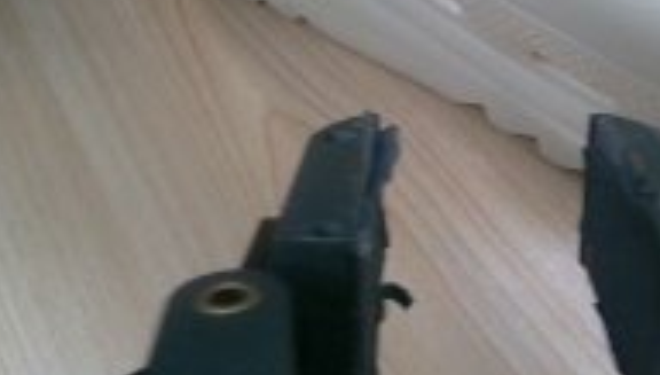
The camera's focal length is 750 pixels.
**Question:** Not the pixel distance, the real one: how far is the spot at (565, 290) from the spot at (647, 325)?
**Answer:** In the real scene, the spot at (565, 290) and the spot at (647, 325) are separated by 0.082 meters, point to point.

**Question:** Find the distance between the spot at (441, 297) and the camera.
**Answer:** In camera coordinates, the spot at (441, 297) has a depth of 0.162 meters.

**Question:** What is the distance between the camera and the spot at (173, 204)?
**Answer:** The distance between the lens and the spot at (173, 204) is 0.195 meters.

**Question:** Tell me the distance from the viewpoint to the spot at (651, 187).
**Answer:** Measured from the camera, the spot at (651, 187) is 0.077 meters away.

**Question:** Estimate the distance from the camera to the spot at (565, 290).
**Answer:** In camera coordinates, the spot at (565, 290) has a depth of 0.154 meters.

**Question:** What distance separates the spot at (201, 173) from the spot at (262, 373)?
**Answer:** The Euclidean distance from the spot at (201, 173) to the spot at (262, 373) measures 0.138 meters.

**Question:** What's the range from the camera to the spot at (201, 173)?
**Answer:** The distance between the camera and the spot at (201, 173) comes out to 0.197 meters.

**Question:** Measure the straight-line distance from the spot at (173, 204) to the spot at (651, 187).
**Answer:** distance from the spot at (173, 204) to the spot at (651, 187) is roughly 0.139 meters

